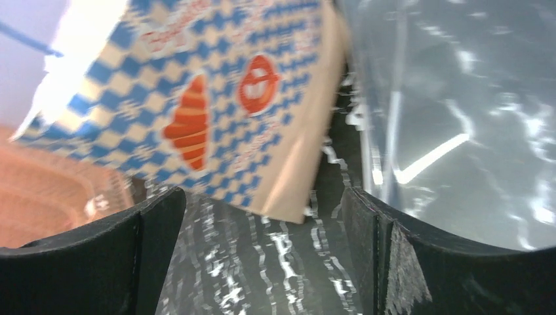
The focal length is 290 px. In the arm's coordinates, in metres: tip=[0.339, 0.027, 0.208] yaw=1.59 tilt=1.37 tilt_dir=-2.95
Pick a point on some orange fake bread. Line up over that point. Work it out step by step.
Orange fake bread: pixel (186, 131)
Going straight down, the gripper lands at: (390, 238)
Gap right in the image ≈ -0.071 m
Gap up in the image ≈ 0.061 m
Image right, in the arm's axes = (cos(yaw), sin(yaw)) = (cos(1.59), sin(1.59)) = (-0.019, 1.000)
Image up, in the arm's axes = (-sin(yaw), cos(yaw)) = (-1.000, -0.019)
Move = gap right × image right + gap up × image up = -0.071 × (-0.019, 1.000) + 0.061 × (-1.000, -0.019) = (-0.060, -0.072) m
Goal = tip + move = (0.339, 0.027) + (-0.060, -0.072) = (0.279, -0.045) m
Distance to move = √((-0.060)² + (-0.072)²) = 0.094 m
Lined up before moving (within 0.02 m)? 0.094 ≥ 0.02, so no
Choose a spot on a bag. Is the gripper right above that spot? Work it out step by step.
Bag: pixel (191, 90)
Going straight down, the gripper lands at: (390, 238)
Gap right in the image ≈ -0.051 m
Gap up in the image ≈ 0.082 m
Image right, in the arm's axes = (cos(yaw), sin(yaw)) = (cos(1.59), sin(1.59)) = (-0.019, 1.000)
Image up, in the arm's axes = (-sin(yaw), cos(yaw)) = (-1.000, -0.019)
Move = gap right × image right + gap up × image up = -0.051 × (-0.019, 1.000) + 0.082 × (-1.000, -0.019) = (-0.081, -0.053) m
Goal = tip + move = (0.339, 0.027) + (-0.081, -0.053) = (0.258, -0.026) m
Distance to move = √((-0.081)² + (-0.053)²) = 0.097 m
Lined up (within 0.02 m)? 0.097 ≥ 0.02, so no
